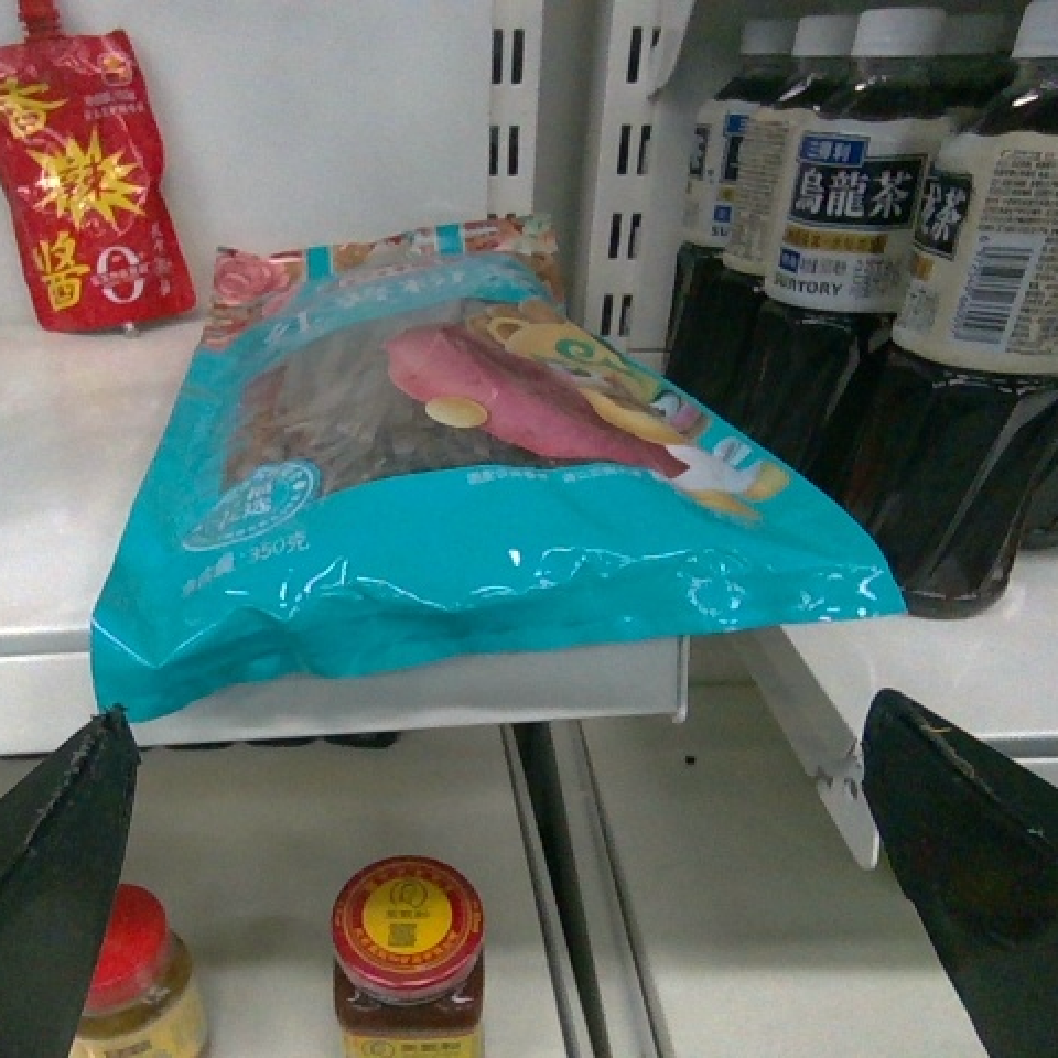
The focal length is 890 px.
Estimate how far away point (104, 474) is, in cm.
34.7
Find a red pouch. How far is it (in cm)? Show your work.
Location: (76, 188)
Edges: (3, 188), (161, 139)
Apparent size = sqrt((161 - 3)^2 + (188 - 139)^2) = 165 px
True size ≈ 9.1 cm
Distance from the camera = focal length * true size / apparent size = 890 * 9.1 / 165 = 49.1 cm
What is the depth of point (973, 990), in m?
0.085
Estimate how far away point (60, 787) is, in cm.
8.2
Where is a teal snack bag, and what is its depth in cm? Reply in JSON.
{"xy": [461, 466], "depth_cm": 24.8}
